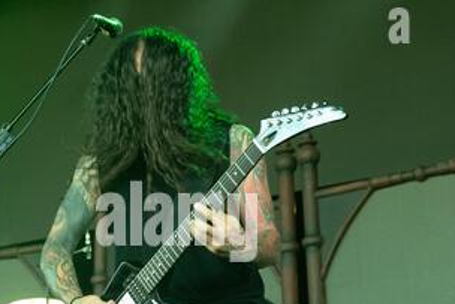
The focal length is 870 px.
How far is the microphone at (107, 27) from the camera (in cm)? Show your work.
Edges: (91, 20), (123, 27)
Actual size across the line of sight ≈ 8.6 cm
Size in the image = √((123 - 91)² + (27 - 20)²) = 33 px
Distance = focal length × actual size / size in the image = 870 × 8.6 / 33 = 226.7 cm
